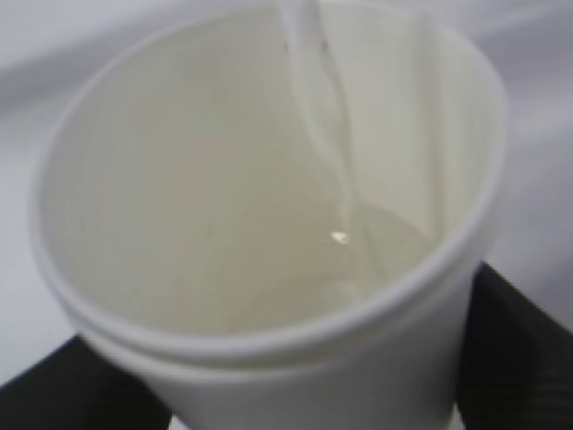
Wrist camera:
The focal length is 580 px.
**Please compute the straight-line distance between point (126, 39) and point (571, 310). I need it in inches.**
About 14in

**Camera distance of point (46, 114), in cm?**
About 39cm

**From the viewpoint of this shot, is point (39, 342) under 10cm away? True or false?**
False

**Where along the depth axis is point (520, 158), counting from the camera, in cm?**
About 24cm

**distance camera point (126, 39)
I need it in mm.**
About 430mm

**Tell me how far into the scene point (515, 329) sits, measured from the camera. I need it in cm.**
About 9cm

